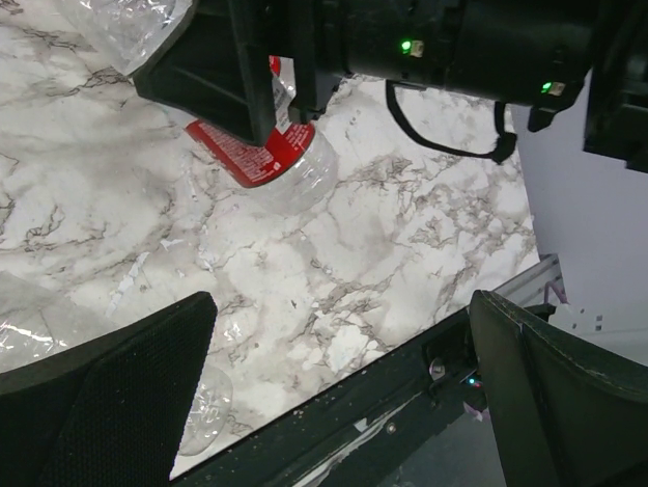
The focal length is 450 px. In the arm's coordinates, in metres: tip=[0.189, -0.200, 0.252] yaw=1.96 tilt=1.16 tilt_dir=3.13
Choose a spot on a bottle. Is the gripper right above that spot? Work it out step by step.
Bottle: pixel (269, 170)
Going straight down, the gripper lands at: (124, 301)
Gap right in the image ≈ 0.039 m
Gap up in the image ≈ 0.077 m
Image right, in the arm's axes = (cos(yaw), sin(yaw)) = (cos(1.96), sin(1.96)) = (-0.379, 0.925)
Image up, in the arm's axes = (-sin(yaw), cos(yaw)) = (-0.925, -0.379)
Move = gap right · image right + gap up · image up = 0.039 · (-0.379, 0.925) + 0.077 · (-0.925, -0.379) = (-0.086, 0.007) m
Goal = tip + move = (0.189, -0.200) + (-0.086, 0.007) = (0.103, -0.193) m
Length of the move = √((-0.086)² + 0.007²) = 0.086 m
Lined up (within 0.02 m)? 0.086 ≥ 0.02, so no
